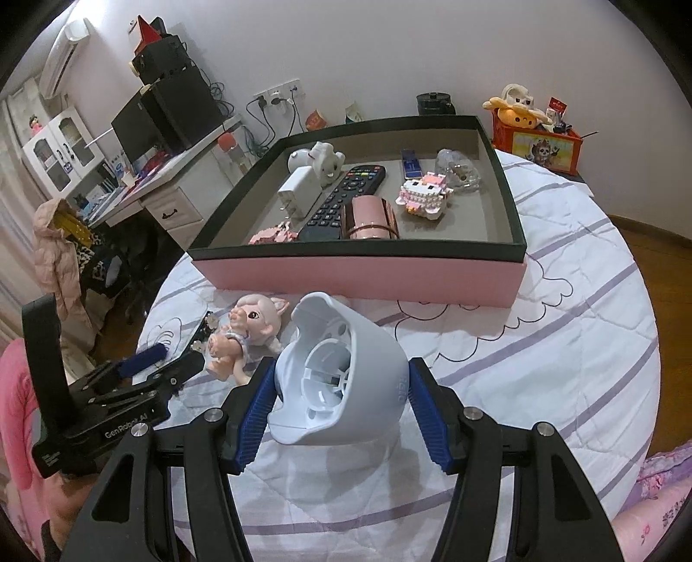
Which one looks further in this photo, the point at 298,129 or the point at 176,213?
the point at 298,129

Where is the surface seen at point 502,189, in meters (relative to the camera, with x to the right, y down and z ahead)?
(0.124, -0.082, 0.166)

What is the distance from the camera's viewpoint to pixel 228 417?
0.238ft

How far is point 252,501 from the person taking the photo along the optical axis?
0.13 metres

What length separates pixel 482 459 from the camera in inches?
2.08

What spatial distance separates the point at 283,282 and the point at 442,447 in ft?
0.59

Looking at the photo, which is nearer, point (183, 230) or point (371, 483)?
point (371, 483)

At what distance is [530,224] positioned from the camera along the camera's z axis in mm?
195

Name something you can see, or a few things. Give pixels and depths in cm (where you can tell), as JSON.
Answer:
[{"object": "remote", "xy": [346, 199]}, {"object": "pink cylinder", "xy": [370, 218], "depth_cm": 18.8}, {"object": "white charger", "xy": [299, 188], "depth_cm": 26.5}, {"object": "red toy box", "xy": [541, 143], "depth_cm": 60.2}]

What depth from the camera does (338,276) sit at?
19.2cm

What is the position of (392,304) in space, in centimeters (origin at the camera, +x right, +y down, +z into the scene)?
(3.8, 0.7, 19.5)

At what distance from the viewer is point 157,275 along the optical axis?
1.52 m

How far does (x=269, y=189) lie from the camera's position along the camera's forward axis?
1.091 feet

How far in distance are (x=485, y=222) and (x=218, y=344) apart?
24.0 centimetres

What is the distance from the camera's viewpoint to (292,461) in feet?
0.48

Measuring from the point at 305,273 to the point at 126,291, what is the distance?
6.365ft

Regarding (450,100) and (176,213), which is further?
(176,213)

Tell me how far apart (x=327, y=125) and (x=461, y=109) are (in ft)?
1.94
